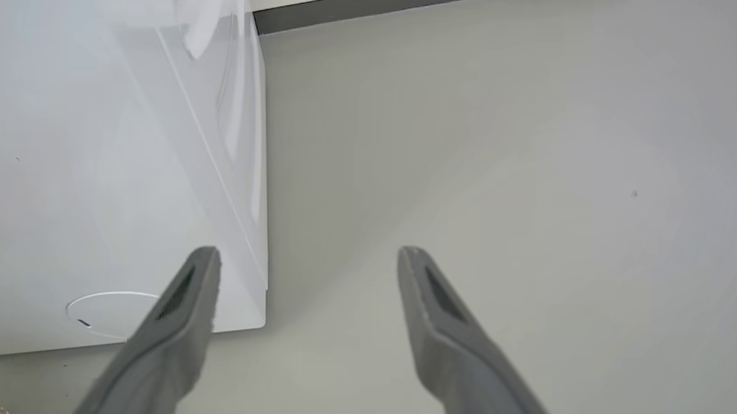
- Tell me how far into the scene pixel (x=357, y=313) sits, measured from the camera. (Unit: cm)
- 48.9 cm.
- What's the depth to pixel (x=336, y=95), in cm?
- 71.5 cm.
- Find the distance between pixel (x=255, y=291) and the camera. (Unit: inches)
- 16.6 in.
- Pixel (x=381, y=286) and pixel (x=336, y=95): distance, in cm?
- 34.0 cm.
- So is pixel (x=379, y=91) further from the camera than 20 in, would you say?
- Yes.
